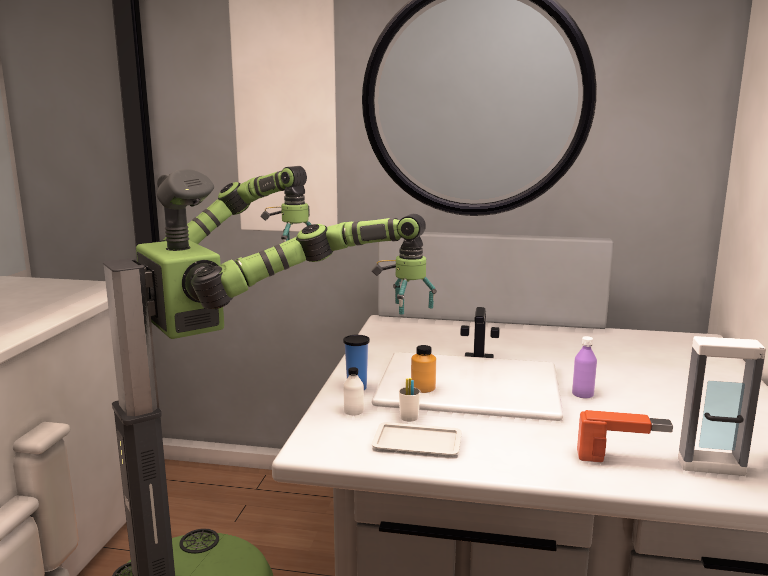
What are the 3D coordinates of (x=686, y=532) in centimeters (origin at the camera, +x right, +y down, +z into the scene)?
(70.7, 57.2, 157.5)

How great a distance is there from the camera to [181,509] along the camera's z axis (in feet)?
9.83

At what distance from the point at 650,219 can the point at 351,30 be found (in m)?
1.46

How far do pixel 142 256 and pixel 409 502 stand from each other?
3.375ft

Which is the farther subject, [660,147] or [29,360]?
[660,147]

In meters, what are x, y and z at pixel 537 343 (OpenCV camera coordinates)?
(0.559, 0.202, 2.456)

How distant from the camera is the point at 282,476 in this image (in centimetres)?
164.0

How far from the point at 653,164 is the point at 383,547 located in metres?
1.86

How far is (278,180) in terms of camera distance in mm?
2083

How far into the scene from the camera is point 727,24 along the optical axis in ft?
8.32

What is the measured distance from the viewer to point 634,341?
247.8cm

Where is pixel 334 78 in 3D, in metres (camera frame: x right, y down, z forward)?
(-0.209, -0.885, 2.845)

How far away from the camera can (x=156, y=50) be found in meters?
2.95

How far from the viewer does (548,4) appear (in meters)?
1.73

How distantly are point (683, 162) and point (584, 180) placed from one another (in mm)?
384

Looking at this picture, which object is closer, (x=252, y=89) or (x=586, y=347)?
(x=586, y=347)

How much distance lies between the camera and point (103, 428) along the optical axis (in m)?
2.69

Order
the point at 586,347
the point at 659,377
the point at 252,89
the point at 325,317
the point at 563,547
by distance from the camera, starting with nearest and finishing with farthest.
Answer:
the point at 563,547
the point at 586,347
the point at 659,377
the point at 252,89
the point at 325,317

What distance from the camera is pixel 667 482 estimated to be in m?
1.55

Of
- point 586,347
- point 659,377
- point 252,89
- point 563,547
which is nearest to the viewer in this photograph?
point 563,547

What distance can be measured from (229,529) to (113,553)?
1.504 ft

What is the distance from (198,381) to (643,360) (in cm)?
210.3

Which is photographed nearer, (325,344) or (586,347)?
(586,347)
